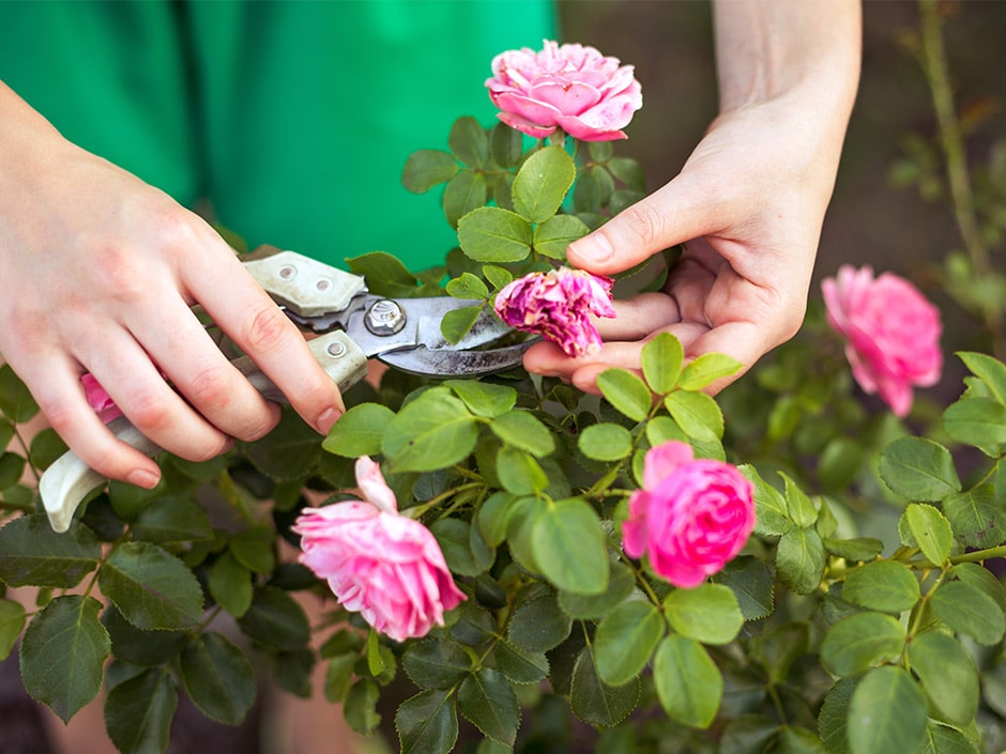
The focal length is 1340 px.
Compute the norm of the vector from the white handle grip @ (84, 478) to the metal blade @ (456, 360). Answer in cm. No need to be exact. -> 14
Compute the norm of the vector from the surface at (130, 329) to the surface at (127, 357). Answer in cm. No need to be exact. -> 1
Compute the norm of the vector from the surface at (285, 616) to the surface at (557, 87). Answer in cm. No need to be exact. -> 25
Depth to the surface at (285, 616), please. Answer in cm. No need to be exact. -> 58
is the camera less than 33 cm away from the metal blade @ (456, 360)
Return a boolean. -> False
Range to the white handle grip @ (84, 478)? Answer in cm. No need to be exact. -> 48
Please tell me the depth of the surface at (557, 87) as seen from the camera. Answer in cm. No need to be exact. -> 50
